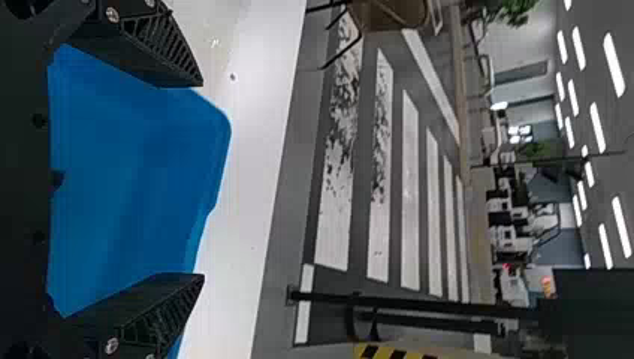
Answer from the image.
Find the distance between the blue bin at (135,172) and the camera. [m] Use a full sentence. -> From where the picture was taken, the blue bin at (135,172) is about 0.37 m away.
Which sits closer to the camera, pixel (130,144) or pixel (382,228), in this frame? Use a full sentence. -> Between pixel (130,144) and pixel (382,228), the one more in the foreground is pixel (130,144).
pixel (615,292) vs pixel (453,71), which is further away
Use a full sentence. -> Out of pixel (615,292) and pixel (453,71), the one further from the camera is pixel (453,71).
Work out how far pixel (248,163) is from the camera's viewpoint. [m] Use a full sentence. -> The z-distance from the camera to pixel (248,163) is 0.53 m.
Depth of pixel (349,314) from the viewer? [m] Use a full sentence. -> Judging by eye, pixel (349,314) is 2.17 m from the camera.
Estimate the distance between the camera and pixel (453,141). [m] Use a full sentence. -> The photo places pixel (453,141) at a depth of 6.06 m.
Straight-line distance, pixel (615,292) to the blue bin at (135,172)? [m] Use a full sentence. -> The direct distance between pixel (615,292) and the blue bin at (135,172) works out to 1.46 m.
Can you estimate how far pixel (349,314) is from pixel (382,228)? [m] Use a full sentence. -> The estimated distance from pixel (349,314) to pixel (382,228) is 0.86 m.
